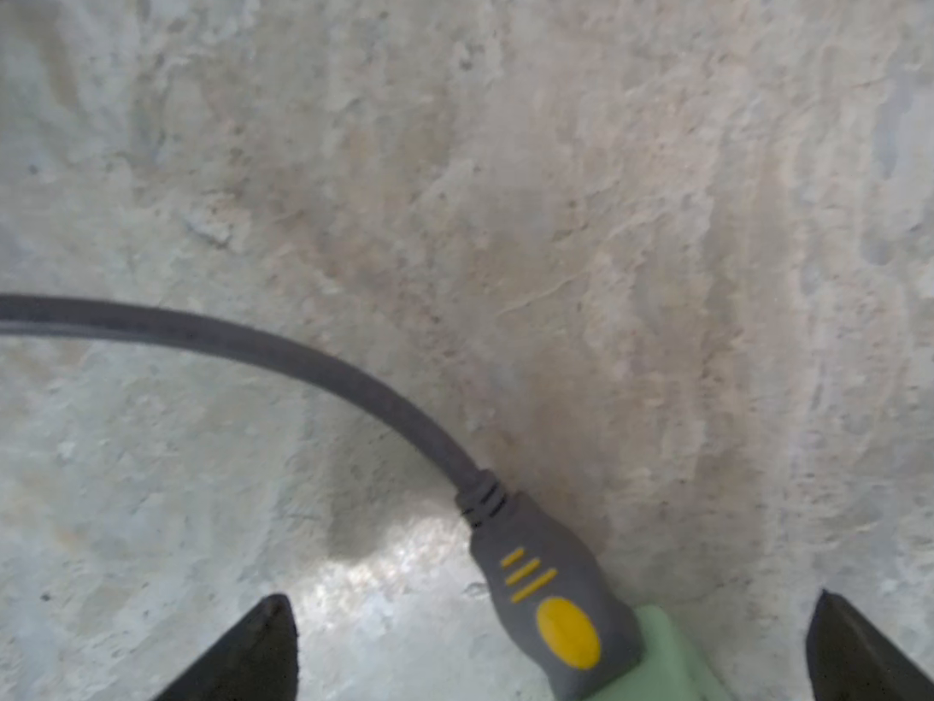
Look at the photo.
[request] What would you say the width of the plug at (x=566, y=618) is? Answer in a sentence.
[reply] The plug at (x=566, y=618) is roughly 1.9 centimeters across.
